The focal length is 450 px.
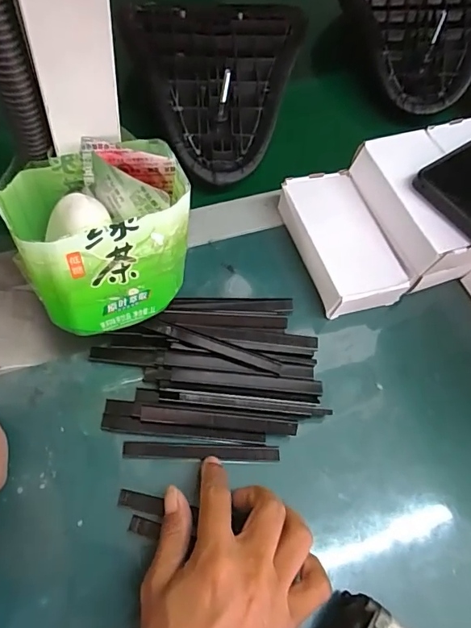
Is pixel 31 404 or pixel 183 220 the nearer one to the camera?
pixel 183 220

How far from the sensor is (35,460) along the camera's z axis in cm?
29.6

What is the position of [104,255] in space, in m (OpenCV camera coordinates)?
(-0.077, -0.032, 0.252)

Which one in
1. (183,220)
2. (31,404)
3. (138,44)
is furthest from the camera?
(138,44)

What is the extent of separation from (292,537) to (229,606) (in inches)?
2.13

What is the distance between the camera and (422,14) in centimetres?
58.3

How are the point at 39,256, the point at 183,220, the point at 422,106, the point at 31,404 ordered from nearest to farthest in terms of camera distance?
the point at 39,256 → the point at 183,220 → the point at 31,404 → the point at 422,106

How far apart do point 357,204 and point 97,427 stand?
29.1 cm

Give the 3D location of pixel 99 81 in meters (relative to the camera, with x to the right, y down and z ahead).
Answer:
(-0.082, -0.134, 0.263)

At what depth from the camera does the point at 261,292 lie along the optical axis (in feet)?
1.28

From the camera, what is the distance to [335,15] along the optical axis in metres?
0.66

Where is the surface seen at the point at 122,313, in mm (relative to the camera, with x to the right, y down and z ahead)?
(-78, 1, 297)

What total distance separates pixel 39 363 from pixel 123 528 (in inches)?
5.38

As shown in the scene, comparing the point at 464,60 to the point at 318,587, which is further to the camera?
the point at 464,60

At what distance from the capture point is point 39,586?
0.858 ft

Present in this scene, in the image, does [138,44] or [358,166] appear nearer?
[358,166]

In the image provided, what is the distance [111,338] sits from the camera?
13.53 inches

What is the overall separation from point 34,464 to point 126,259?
0.519 ft

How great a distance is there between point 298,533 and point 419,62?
0.52 metres

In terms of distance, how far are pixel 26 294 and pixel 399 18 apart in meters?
0.54

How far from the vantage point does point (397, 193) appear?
0.39 metres

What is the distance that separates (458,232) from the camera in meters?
0.37

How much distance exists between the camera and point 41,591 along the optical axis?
0.26 meters
